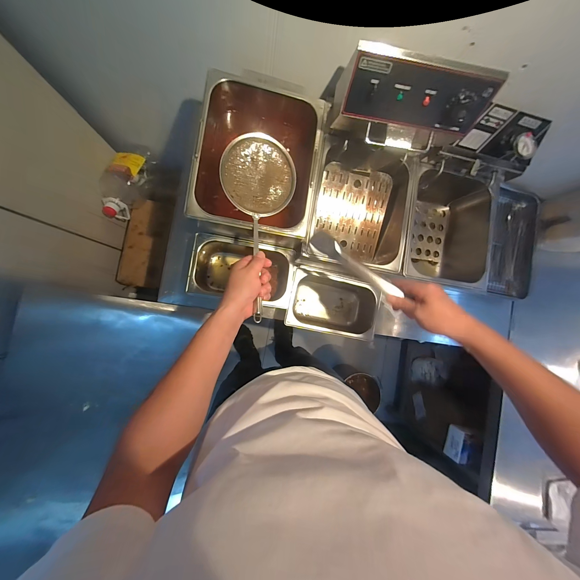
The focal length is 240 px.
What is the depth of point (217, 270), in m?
0.64
